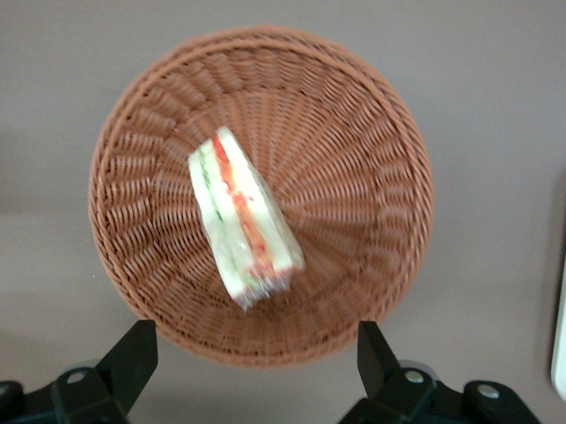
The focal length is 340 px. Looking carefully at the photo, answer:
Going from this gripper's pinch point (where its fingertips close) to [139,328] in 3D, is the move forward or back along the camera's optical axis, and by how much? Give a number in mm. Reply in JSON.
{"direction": "back", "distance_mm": 27}

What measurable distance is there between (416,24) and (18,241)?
1.467ft

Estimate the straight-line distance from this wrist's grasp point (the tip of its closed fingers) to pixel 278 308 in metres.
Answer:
0.188

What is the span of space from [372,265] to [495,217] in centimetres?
14.1

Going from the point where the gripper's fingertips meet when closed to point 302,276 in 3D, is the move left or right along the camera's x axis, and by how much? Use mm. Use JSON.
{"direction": "right", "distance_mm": 30}

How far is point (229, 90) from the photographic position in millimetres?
313

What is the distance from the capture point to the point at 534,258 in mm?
356

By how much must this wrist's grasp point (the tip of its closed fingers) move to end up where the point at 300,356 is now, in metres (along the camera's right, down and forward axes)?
(0.026, 0.075, 0.148)

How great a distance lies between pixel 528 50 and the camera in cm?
32.4

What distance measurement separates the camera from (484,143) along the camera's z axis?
0.337 metres

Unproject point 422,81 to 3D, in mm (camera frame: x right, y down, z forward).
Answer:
(131, -130, 328)

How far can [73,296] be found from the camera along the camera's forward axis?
1.170ft

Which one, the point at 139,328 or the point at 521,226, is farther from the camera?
the point at 521,226

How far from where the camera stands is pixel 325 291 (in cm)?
34.2

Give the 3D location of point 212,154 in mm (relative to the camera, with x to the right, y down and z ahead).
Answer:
(-62, -54, 294)

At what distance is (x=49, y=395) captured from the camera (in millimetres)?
99

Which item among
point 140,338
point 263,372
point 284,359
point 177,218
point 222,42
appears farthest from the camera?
point 263,372

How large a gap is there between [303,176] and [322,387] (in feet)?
0.764

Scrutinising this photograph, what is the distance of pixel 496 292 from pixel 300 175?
24.5 centimetres

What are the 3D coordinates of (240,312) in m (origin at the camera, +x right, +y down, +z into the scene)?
(-0.045, 0.096, 0.345)

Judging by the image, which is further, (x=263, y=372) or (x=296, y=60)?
(x=263, y=372)

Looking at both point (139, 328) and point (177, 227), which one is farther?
point (177, 227)

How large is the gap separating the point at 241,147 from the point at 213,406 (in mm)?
284

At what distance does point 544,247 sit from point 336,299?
22.5 centimetres

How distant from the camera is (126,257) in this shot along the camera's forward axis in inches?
12.09

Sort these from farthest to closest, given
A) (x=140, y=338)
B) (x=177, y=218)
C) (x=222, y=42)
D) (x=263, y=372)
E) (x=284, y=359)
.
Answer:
(x=263, y=372) → (x=177, y=218) → (x=284, y=359) → (x=222, y=42) → (x=140, y=338)

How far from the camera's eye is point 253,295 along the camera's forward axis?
22.2 cm
